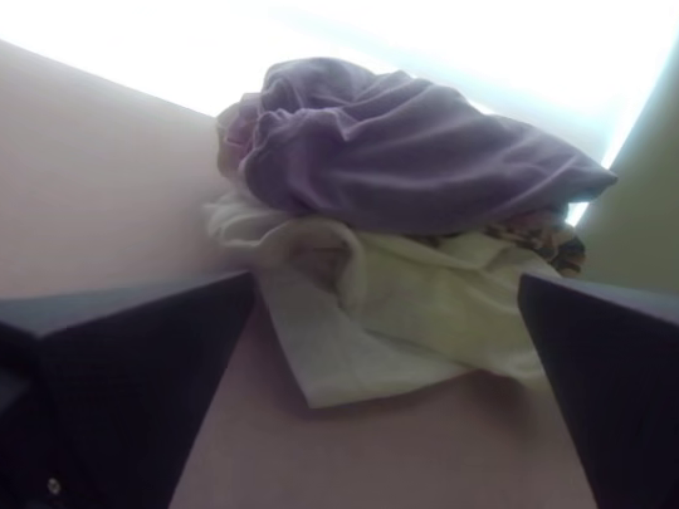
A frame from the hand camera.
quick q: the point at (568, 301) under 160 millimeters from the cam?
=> yes
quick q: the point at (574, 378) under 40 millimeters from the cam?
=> no
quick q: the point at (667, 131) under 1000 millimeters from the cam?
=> yes
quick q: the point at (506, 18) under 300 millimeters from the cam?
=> no
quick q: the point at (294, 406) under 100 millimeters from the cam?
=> no
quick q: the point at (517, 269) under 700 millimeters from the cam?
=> yes
